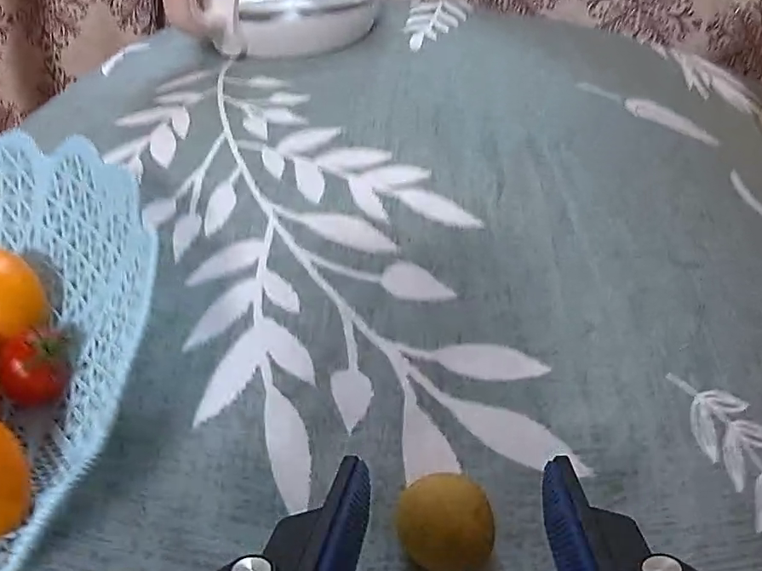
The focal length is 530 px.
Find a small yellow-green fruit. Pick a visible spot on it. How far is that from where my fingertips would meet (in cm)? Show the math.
Where the fingertips would meet: pixel (450, 476), depth ≈ 13.1 cm
Small yellow-green fruit: pixel (445, 522), depth ≈ 11.9 cm
Forward = object depth − fingertip depth = 11.9 − 13.1 = -1.2 cm
Right of the fingertips ≈ -0.1 cm
Down from the fingertips ≈ 0.8 cm
Total distance = √(forward² + right² + down²) = √((-1.2)² + (-0.1)² + 0.8²) = 1.4 cm
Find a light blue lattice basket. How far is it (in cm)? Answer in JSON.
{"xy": [66, 211], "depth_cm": 15.9}
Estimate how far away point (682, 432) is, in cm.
17.2
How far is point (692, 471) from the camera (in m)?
0.161
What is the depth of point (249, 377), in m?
0.163
